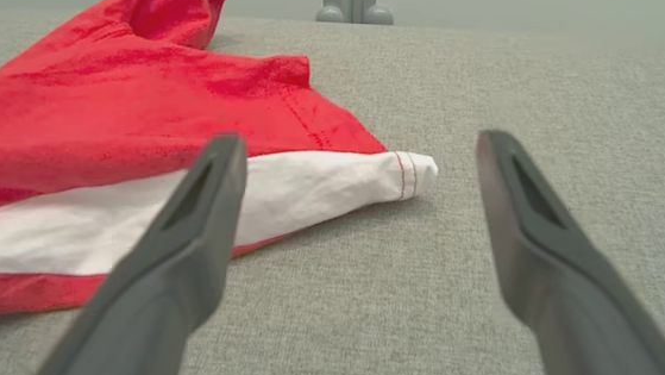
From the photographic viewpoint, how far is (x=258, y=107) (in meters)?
0.312

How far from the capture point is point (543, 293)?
0.080m

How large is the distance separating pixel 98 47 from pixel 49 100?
4.5cm

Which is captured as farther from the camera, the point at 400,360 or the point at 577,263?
the point at 400,360

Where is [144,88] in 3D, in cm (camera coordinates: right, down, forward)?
(-9.5, -5.0, 29.2)

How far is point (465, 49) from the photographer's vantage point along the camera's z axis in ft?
1.325

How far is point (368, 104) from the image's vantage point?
1.098 feet

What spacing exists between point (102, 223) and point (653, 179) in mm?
255

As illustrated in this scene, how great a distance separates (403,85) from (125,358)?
1.000 feet

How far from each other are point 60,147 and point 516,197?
0.194 m

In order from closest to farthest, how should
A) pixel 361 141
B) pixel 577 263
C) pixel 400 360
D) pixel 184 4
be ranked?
pixel 577 263 < pixel 400 360 < pixel 361 141 < pixel 184 4

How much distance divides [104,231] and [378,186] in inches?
4.38

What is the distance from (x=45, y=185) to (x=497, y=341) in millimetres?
180

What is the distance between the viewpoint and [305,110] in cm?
31.5

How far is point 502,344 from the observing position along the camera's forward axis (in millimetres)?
219

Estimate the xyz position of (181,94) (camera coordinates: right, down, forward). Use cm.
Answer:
(-7.8, -4.8, 30.0)

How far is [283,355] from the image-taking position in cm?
21.5

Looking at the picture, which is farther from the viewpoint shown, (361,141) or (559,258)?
(361,141)

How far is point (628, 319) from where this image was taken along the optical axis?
7.0 cm

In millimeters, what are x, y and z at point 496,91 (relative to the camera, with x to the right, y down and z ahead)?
(100, -58, 350)

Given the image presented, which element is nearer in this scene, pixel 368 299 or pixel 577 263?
pixel 577 263

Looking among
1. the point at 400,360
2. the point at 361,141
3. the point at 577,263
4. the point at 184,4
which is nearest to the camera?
the point at 577,263

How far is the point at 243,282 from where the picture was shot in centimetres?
23.7
